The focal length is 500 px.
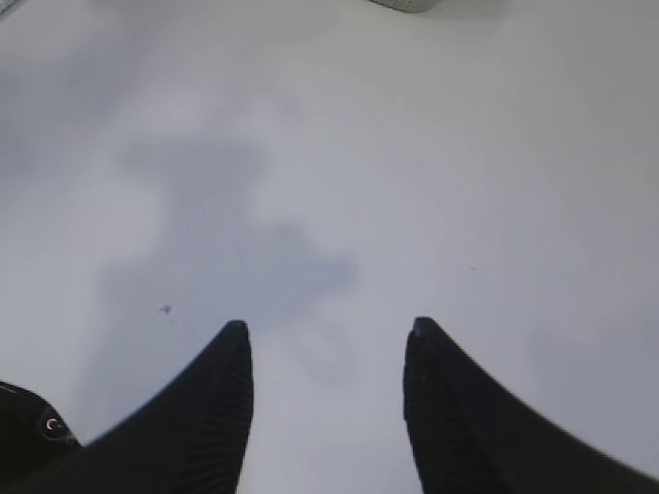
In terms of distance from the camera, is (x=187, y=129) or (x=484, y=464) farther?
(x=187, y=129)

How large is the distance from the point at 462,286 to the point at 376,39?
0.216 metres

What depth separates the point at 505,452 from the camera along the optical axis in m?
0.068

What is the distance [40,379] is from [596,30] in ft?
1.731

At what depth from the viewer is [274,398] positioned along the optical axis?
331mm

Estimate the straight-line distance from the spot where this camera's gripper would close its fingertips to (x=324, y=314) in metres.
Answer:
0.234

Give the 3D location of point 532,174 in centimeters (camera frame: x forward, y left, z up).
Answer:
(41.3, -16.4, 4.3)

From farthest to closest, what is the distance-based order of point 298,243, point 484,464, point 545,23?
point 545,23, point 298,243, point 484,464

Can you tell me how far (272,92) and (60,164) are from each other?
160 millimetres

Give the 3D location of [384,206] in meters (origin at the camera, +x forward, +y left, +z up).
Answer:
(0.384, -0.040, 0.016)

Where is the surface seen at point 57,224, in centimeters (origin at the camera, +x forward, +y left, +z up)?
(34.0, 18.3, 0.2)

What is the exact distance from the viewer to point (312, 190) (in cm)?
37.8

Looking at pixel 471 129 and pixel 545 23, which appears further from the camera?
pixel 545 23

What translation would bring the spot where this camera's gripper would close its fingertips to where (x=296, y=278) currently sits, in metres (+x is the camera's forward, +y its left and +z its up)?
(0.235, 0.024, -0.011)

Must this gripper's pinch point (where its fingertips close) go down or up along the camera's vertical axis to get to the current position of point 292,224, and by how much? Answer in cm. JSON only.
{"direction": "up", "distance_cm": 2.7}

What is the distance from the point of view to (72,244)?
33.8cm

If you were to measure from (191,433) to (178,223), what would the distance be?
294mm

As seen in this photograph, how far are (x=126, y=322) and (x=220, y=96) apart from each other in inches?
7.03

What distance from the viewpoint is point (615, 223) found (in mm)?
412

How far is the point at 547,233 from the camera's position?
0.400 metres

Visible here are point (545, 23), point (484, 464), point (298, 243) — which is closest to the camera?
point (484, 464)

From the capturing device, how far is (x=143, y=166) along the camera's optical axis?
0.361 meters

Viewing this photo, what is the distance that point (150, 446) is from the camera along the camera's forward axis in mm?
71

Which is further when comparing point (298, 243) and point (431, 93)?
point (431, 93)

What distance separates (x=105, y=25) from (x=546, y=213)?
1.219ft

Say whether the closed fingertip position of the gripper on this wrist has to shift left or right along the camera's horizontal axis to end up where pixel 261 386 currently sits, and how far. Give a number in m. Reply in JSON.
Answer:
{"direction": "left", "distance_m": 0.045}

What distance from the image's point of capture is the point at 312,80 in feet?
1.326
